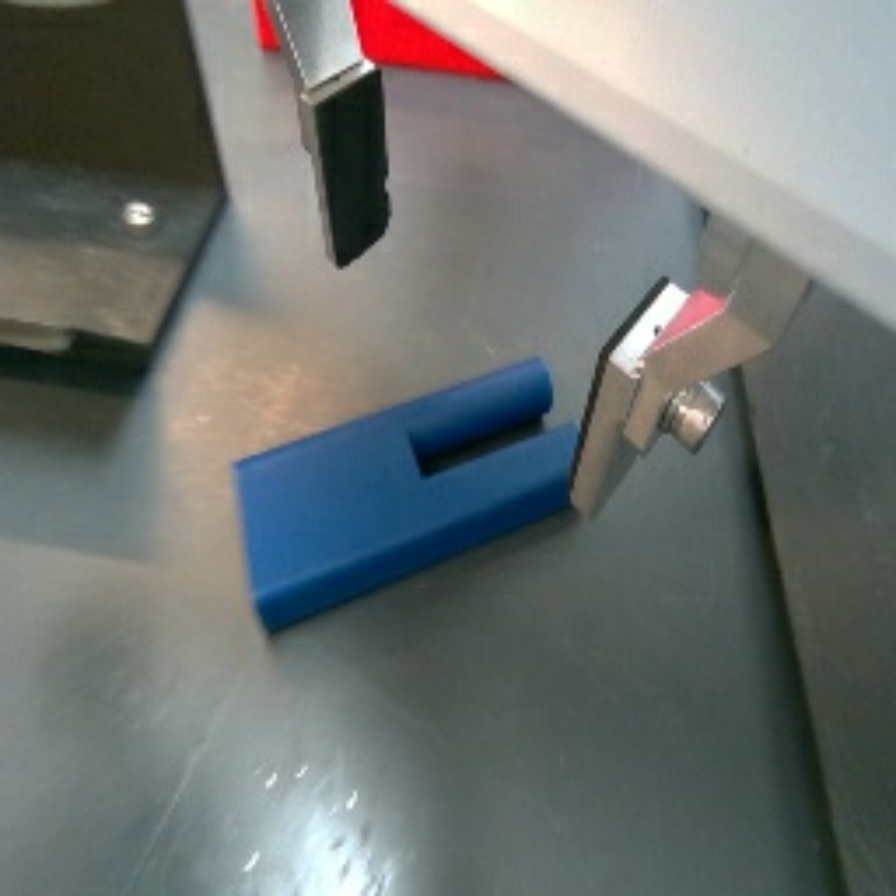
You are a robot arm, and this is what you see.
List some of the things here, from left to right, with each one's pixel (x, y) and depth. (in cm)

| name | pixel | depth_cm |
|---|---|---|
| black metal bracket | [110, 173] | 22.9 |
| blue plastic block | [334, 516] | 14.9 |
| red object | [386, 36] | 28.7 |
| red object | [701, 306] | 9.7 |

